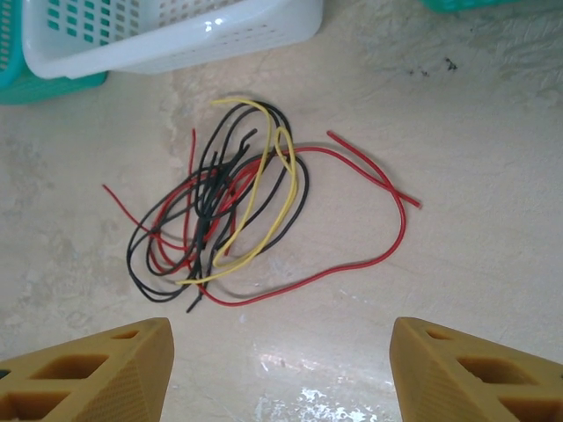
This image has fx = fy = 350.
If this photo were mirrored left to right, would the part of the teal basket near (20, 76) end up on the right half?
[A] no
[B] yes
[B] yes
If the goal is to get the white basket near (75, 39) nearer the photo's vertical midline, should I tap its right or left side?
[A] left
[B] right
[A] left
